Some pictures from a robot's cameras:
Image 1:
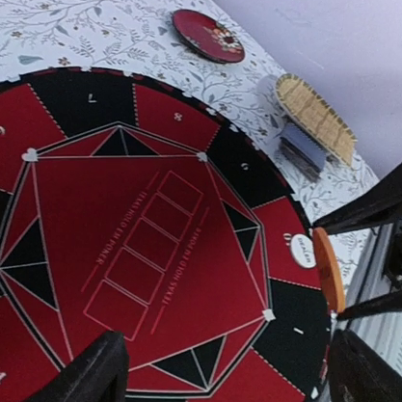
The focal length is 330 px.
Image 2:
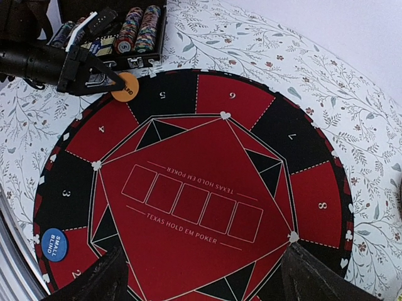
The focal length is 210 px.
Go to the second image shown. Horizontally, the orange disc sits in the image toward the left.
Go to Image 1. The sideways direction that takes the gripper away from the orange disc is left.
